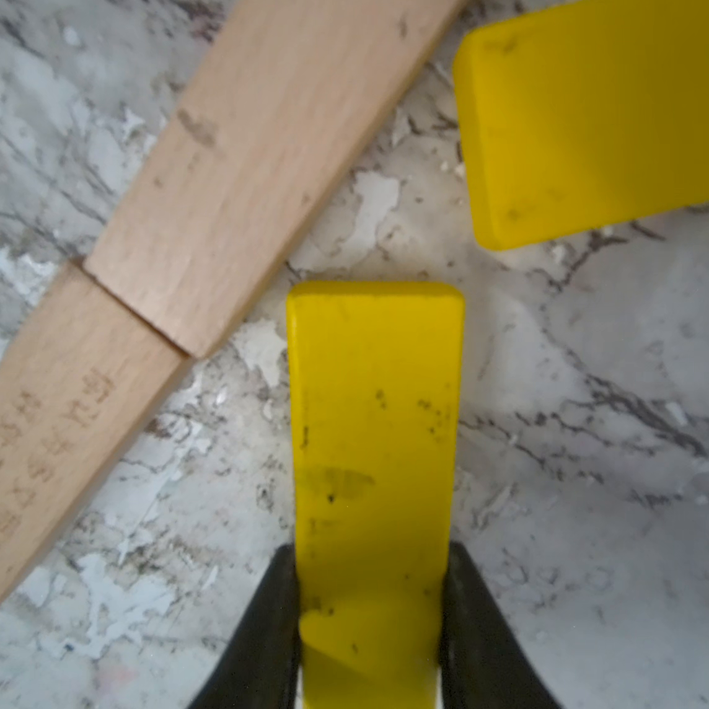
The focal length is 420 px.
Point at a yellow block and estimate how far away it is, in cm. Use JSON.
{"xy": [371, 335], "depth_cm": 6.9}
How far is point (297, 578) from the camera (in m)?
0.084
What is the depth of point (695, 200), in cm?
6.5
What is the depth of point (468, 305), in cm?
8.3
